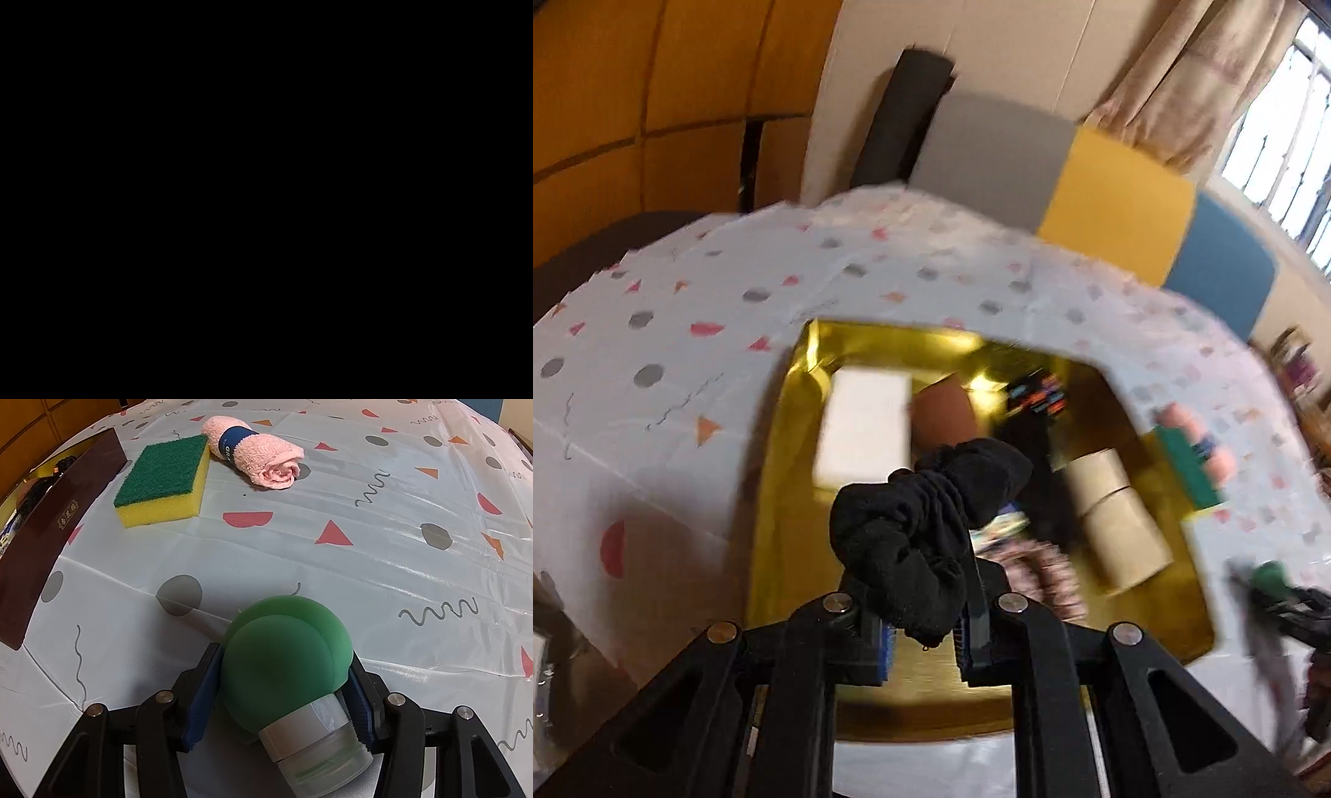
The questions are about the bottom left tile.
the green foam-headed bottle at pixel (x=281, y=658) span across	6 centimeters
3D dist the green foam-headed bottle at pixel (x=281, y=658) to the patterned tablecloth at pixel (x=422, y=498)	20 centimeters
the green foam-headed bottle at pixel (x=281, y=658) depth from viewpoint	9 centimeters
